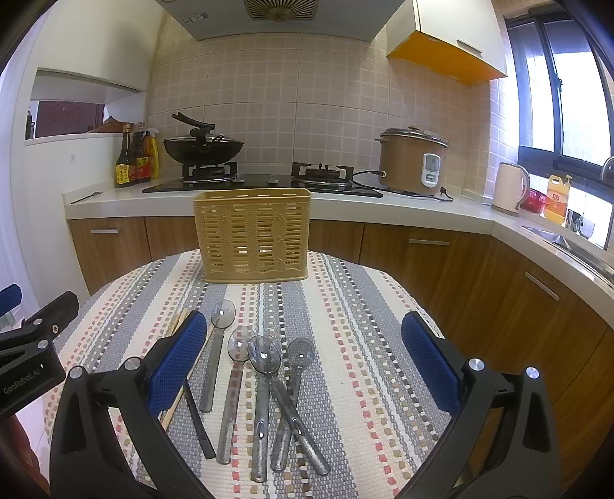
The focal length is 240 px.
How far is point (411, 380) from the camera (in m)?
0.213
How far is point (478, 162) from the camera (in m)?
0.950
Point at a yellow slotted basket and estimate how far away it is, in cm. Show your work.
Position in the image: (251, 234)
Opposite edges: (197, 237), (308, 234)
Span in the image = √((308 - 197)² + (237 - 234)²) = 111 px
Actual span ≈ 17.7 cm
Distance from the camera = focal length · actual span / span in the image = 240 · 17.7 / 111 = 38.3 cm
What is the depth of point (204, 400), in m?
0.183
